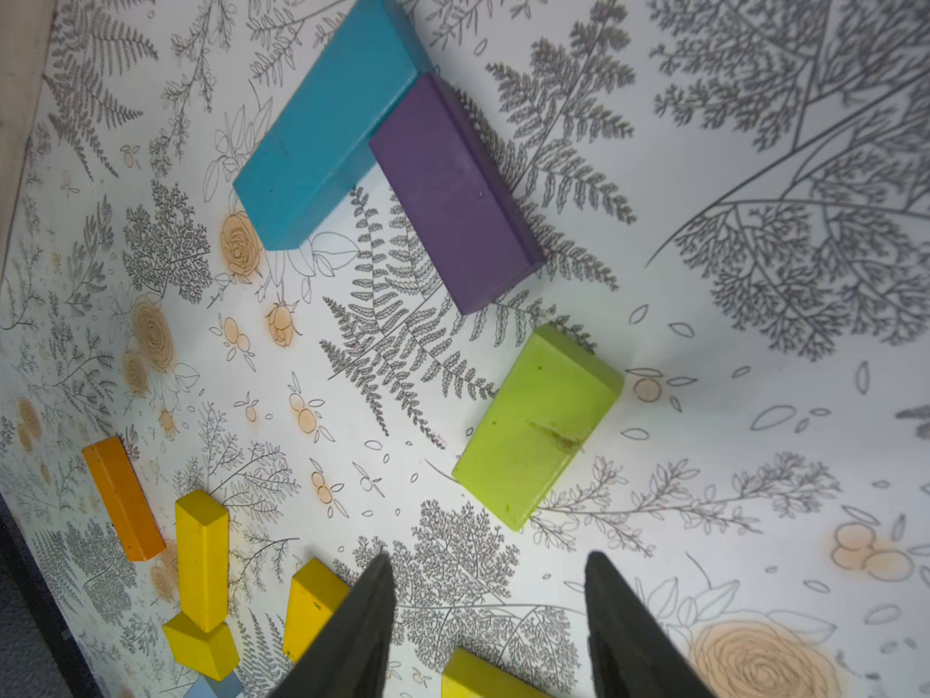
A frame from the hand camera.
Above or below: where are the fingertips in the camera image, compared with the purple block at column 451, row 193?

In the camera image, the fingertips are below the purple block at column 451, row 193.

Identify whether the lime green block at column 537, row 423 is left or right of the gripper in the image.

Right for the lime green block at column 537, row 423.

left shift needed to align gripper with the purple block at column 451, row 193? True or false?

true

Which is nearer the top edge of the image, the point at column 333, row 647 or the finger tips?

The finger tips are nearer the top of the image than the point at column 333, row 647.

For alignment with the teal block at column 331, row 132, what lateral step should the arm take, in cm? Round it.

About 5 cm left, I think.

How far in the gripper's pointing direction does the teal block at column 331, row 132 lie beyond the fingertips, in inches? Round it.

3 in more.

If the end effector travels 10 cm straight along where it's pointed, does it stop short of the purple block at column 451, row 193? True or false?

false

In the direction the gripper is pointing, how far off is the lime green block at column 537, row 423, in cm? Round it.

Roughly 4 cm ahead of the tips.

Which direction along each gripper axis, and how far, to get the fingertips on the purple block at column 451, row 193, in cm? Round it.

It's 1 cm left, 8 cm up and 6 cm forward in the gripper's frame.

